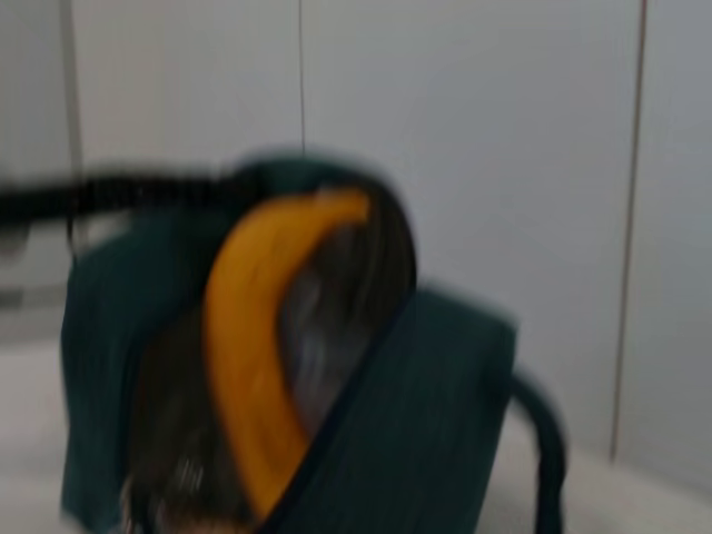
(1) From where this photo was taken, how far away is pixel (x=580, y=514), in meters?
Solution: It's roughly 0.42 m from the lens.
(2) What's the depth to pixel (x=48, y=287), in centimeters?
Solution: About 123 cm from the camera.
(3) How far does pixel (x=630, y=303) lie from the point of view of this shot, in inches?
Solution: 17 in.
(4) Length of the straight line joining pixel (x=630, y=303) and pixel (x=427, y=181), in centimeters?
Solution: ~18 cm
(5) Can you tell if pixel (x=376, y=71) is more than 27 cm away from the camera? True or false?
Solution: True.
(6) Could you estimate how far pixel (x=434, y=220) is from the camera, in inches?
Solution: Looks like 21 in.
